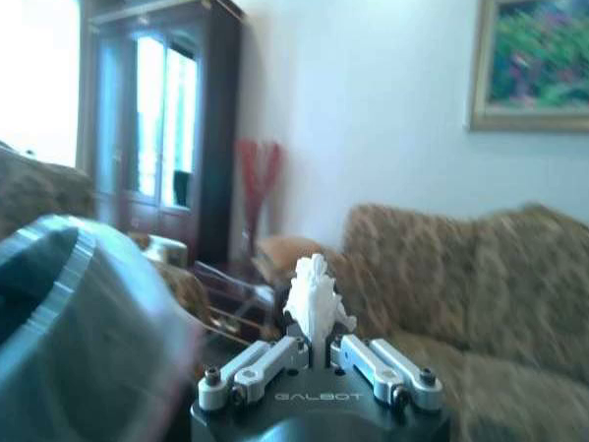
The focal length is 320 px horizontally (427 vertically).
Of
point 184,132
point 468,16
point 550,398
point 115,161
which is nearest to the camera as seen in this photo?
point 550,398

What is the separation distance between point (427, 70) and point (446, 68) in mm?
119

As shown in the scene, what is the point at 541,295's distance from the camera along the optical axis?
156.1 cm

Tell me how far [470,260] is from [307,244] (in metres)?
0.977

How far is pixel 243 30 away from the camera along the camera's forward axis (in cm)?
283.0

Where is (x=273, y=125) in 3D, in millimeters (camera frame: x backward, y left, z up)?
(-2694, 173, 601)

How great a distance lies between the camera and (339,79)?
95.05 inches

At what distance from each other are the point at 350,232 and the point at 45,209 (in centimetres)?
158.0

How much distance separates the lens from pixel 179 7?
8.468 feet

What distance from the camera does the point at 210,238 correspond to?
270.8 cm

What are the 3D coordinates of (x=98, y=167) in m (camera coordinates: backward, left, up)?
(-3.262, 2.018, 0.410)

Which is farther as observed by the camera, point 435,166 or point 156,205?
point 156,205

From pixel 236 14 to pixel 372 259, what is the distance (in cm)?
192.7

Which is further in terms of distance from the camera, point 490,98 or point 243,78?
point 243,78

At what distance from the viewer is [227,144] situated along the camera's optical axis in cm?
277.9

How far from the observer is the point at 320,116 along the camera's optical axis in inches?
98.22

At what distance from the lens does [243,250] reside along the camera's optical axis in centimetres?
256.5

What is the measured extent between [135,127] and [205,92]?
0.927 meters

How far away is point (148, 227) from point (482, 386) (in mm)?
2501

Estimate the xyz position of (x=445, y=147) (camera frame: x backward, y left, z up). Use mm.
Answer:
(-2072, -983, 358)

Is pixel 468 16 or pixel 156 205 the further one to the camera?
pixel 156 205

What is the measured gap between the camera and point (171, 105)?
2.711 metres

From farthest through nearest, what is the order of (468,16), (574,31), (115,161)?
(115,161)
(468,16)
(574,31)
